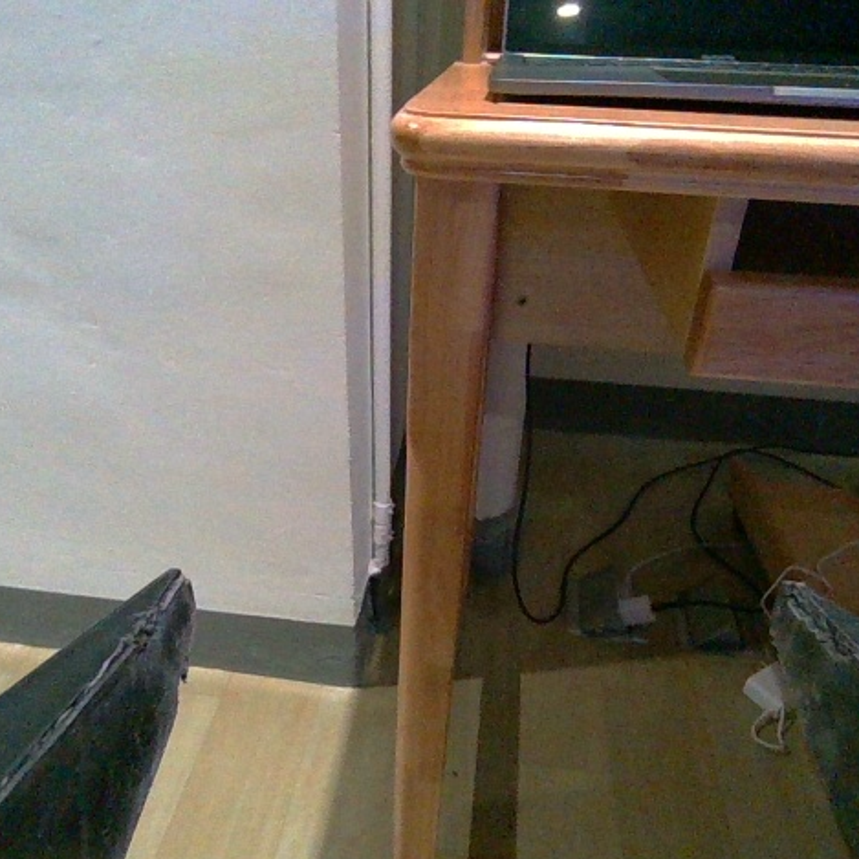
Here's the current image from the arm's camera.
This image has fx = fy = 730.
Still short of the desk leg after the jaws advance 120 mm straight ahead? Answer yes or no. yes
